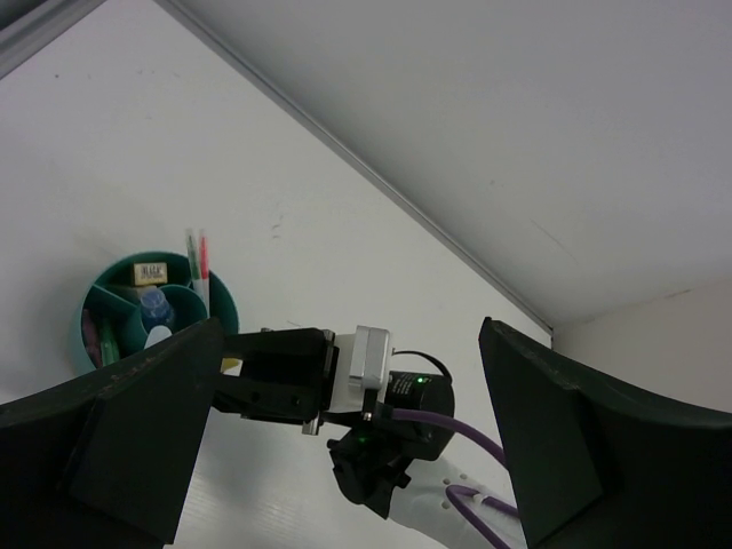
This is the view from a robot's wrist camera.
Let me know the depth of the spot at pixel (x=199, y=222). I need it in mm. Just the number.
594
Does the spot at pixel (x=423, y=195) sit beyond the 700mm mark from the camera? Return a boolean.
True
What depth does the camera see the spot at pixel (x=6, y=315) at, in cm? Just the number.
42.8
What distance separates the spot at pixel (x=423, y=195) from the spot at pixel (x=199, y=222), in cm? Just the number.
50.2
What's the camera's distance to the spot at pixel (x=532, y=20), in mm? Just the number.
640
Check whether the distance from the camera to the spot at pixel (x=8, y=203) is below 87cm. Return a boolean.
True
